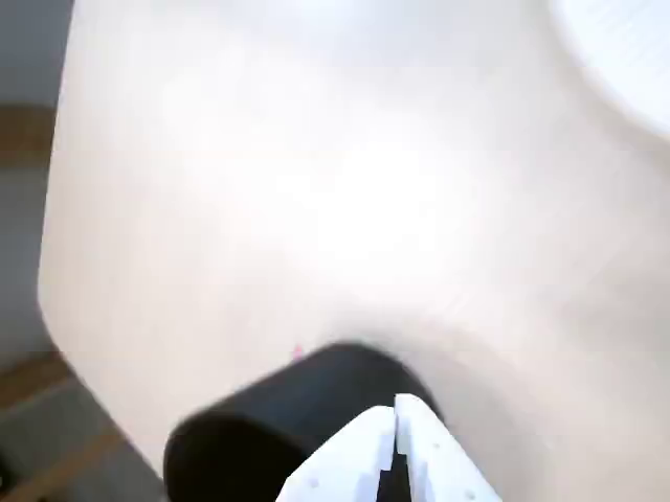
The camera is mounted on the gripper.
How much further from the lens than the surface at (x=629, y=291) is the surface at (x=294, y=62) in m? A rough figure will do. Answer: Looks like 0.05 metres.
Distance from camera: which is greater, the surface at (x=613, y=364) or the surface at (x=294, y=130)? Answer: The farther one is the surface at (x=294, y=130).
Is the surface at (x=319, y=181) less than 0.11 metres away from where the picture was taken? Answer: no
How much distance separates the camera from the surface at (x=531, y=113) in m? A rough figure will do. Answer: Maybe 0.20 metres.
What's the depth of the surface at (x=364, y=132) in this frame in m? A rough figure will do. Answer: Roughly 0.24 metres.
